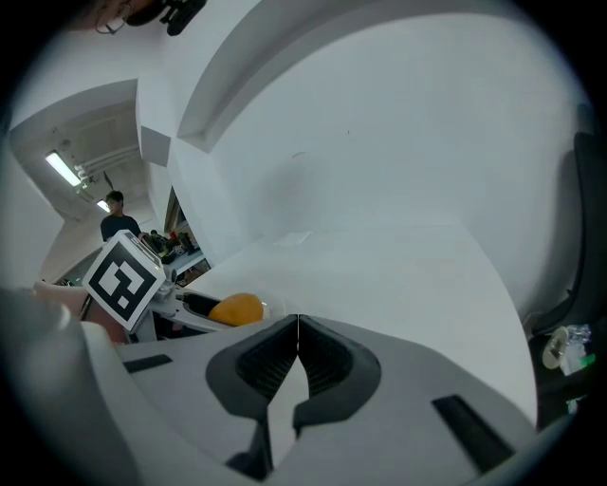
How far back from the lens is the point at (307, 214)? The point at (307, 214) sits about 513 mm away.
What's the camera's distance to the point at (252, 311)? I'd say 179 mm.
Which lies at the greater depth: the point at (231, 186) or the point at (272, 277)? The point at (231, 186).
Estimate depth: the point at (306, 236). Maybe 515 mm.
From the point at (199, 154), how far is the point at (252, 311)? Straight line: 913 mm.
Under 1000 mm from the camera, the point at (199, 154)? yes
What's the distance from my viewpoint to the point at (369, 237)? 368 mm from the camera.
Report the point-to-point distance between the point at (231, 186) and the point at (306, 236). Best guess: 515 mm.
